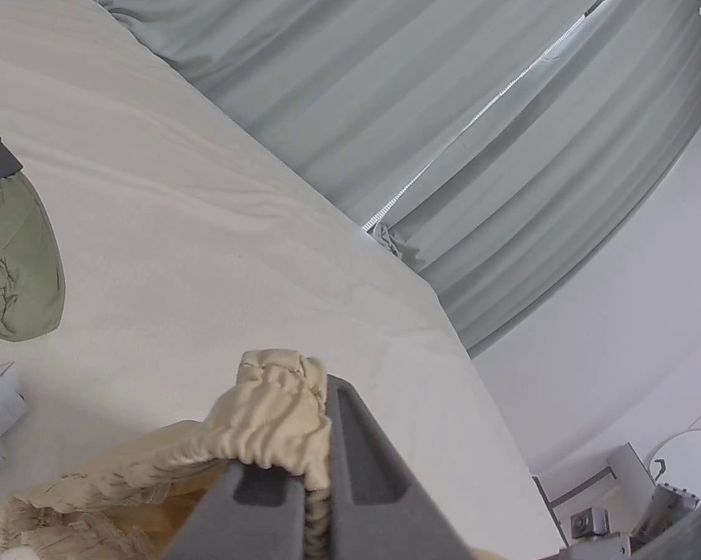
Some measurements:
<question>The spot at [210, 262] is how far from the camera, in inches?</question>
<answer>16.9 inches.</answer>
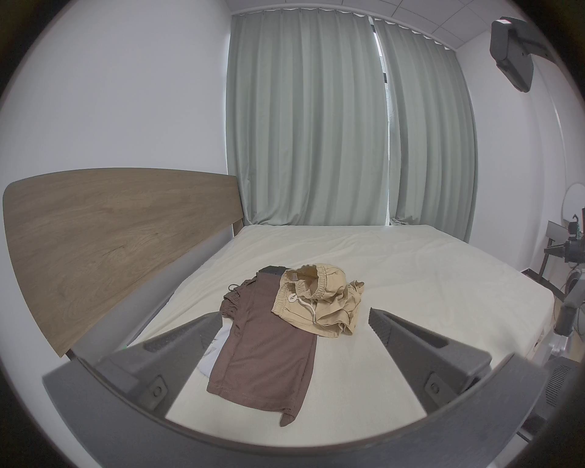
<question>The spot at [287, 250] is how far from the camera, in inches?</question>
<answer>35.8 inches.</answer>
